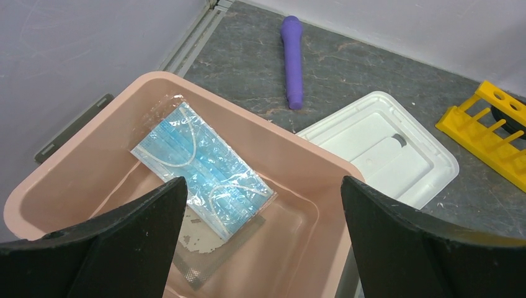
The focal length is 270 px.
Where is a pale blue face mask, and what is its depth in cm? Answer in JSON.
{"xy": [183, 150], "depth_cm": 34.5}
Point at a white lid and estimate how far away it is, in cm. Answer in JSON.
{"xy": [371, 133], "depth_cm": 51.1}
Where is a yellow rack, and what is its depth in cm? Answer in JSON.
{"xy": [492, 148], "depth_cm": 52.4}
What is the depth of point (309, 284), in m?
0.274
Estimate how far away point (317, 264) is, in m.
0.284
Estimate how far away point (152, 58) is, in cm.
53.3
